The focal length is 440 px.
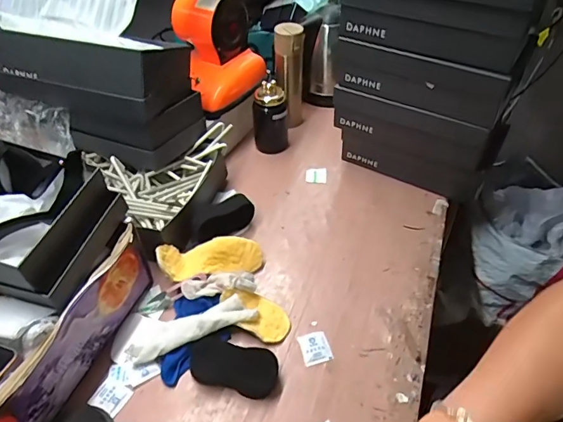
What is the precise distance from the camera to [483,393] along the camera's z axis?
33.4cm

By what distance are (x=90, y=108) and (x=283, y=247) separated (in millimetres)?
417

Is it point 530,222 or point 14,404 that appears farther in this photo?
point 530,222

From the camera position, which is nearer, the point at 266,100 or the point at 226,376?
the point at 226,376

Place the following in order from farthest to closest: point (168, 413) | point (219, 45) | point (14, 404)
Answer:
point (219, 45), point (168, 413), point (14, 404)

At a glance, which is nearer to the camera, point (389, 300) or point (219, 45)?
point (389, 300)

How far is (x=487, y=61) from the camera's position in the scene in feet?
2.453

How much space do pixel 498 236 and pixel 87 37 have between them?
0.868 metres

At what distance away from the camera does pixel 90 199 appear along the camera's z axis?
0.621 metres

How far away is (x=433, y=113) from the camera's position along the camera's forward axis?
30.40 inches

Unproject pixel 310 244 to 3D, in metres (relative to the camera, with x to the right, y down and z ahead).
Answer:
(0.055, 0.063, 0.834)

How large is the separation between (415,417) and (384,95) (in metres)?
0.535

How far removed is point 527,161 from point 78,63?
3.382ft

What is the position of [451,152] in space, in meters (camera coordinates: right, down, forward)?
(0.311, -0.107, 0.801)

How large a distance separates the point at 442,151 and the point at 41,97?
729 mm

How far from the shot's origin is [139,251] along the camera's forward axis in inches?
27.77

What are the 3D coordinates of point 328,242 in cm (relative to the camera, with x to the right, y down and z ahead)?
(9.0, 5.9, 83.1)

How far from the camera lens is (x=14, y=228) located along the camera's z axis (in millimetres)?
579

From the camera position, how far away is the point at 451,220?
2.942 feet

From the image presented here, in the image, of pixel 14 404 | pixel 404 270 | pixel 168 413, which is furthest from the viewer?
pixel 404 270

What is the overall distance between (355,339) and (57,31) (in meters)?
0.683

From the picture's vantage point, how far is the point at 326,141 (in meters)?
1.051

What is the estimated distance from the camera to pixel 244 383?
63.2 cm
